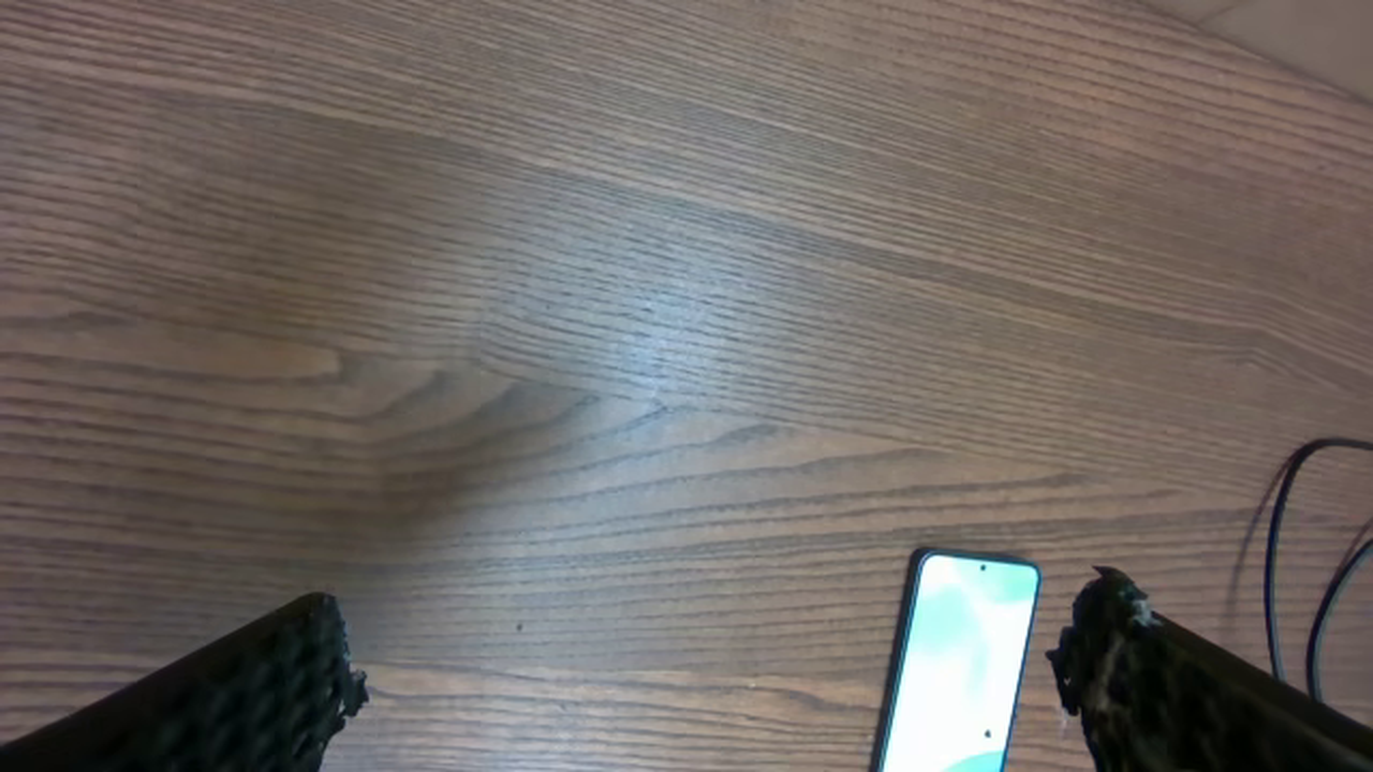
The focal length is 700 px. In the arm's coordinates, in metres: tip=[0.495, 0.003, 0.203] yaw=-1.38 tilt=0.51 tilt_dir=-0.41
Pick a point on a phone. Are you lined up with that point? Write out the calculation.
Phone: pixel (970, 599)
Going straight down, the gripper lands at: (535, 447)
Offset right in the picture ≈ 0.215 m
Offset up in the picture ≈ -0.083 m
Picture right, in the arm's axes = (cos(yaw), sin(yaw)) = (cos(-1.38), sin(-1.38)) = (0.190, -0.982)
Picture up, in the arm's axes = (-sin(yaw), cos(yaw)) = (0.982, 0.190)
Move = offset right * picture right + offset up * picture up = 0.215 * (0.190, -0.982) + (-0.083) * (0.982, 0.190) = (-0.041, -0.227) m
Goal = tip + move = (0.495, 0.003) + (-0.041, -0.227) = (0.454, -0.224) m
Distance to move = sqrt((-0.041)^2 + (-0.227)^2) = 0.231 m
Lined up (within 0.02 m)? 0.231 >= 0.02, so no
